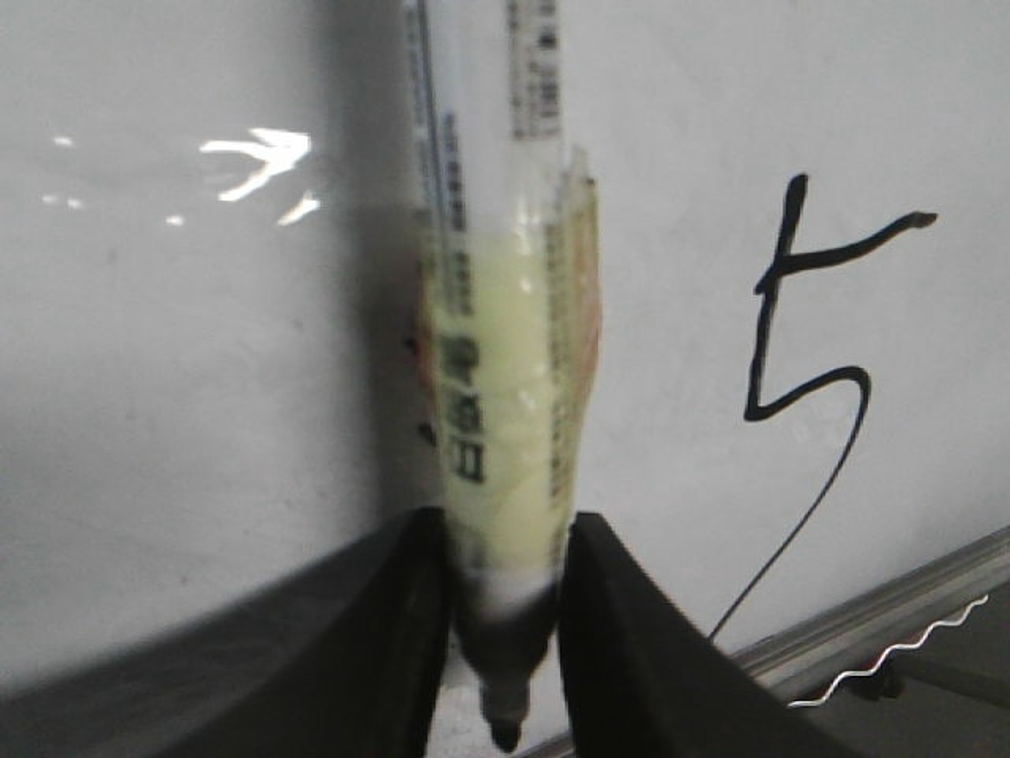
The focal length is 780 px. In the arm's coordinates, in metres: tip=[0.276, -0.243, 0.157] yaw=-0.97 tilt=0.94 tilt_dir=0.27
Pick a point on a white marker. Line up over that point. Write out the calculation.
White marker: at (505, 363)
Going straight down, the gripper lands at: (503, 568)
Offset right in the picture ≈ -0.023 m
Offset up in the picture ≈ 0.007 m
Picture right, in the arm's axes = (cos(yaw), sin(yaw)) = (cos(-0.97), sin(-0.97)) = (0.565, -0.825)
Picture up, in the arm's axes = (-sin(yaw), cos(yaw)) = (0.825, 0.565)
Move = offset right × picture right + offset up × picture up = -0.023 × (0.565, -0.825) + 0.007 × (0.825, 0.565) = (-0.007, 0.023) m
Target = tip + move = (0.276, -0.243) + (-0.007, 0.023) = (0.269, -0.220) m
Length of the move = √((-0.007)² + 0.023²) = 0.024 m
Lined up before the move (within 0.02 m)? 0.024 ≥ 0.02, so no
